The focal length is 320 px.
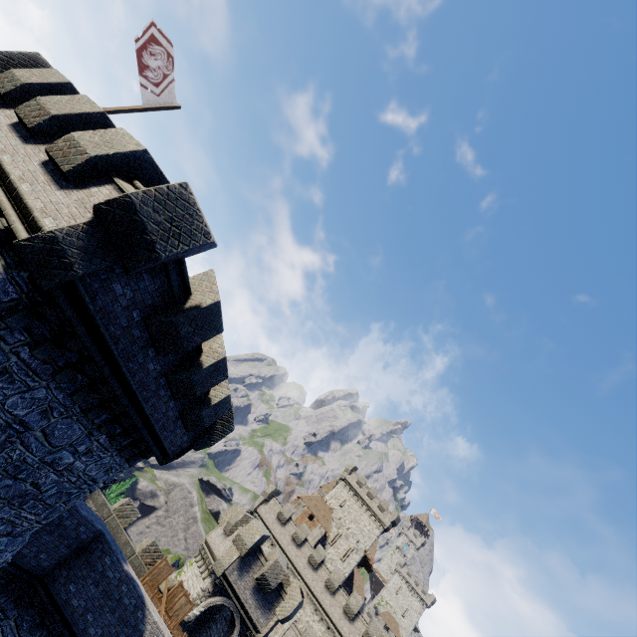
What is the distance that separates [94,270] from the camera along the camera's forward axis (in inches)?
236

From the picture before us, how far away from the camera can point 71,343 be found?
6.91m

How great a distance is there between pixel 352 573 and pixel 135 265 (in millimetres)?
69230

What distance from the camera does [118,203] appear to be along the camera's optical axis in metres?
6.05

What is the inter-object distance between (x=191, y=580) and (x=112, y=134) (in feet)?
88.4

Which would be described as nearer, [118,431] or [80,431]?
[80,431]

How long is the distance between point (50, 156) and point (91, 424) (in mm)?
7163

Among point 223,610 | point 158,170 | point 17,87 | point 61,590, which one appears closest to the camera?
point 158,170

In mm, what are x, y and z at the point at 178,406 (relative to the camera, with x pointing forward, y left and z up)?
(11125, 4885, -3077)

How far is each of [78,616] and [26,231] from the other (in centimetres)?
1827

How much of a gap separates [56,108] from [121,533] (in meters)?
21.8

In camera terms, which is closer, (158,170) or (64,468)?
(158,170)

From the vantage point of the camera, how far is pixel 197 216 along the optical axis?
6.80 meters

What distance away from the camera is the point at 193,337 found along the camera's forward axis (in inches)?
337

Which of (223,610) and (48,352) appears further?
(223,610)

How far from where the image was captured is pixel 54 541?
45.6ft

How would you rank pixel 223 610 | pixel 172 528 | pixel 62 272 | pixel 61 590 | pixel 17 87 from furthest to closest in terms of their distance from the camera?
pixel 172 528, pixel 223 610, pixel 61 590, pixel 17 87, pixel 62 272

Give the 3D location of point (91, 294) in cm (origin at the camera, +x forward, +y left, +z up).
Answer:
(638, 456, 49)

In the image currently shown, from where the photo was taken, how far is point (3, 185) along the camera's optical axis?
22.0ft

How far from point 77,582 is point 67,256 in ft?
57.2

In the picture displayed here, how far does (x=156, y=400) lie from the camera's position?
1005cm

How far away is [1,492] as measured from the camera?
341 inches

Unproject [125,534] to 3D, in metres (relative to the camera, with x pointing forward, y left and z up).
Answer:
(19.12, 11.56, -13.00)
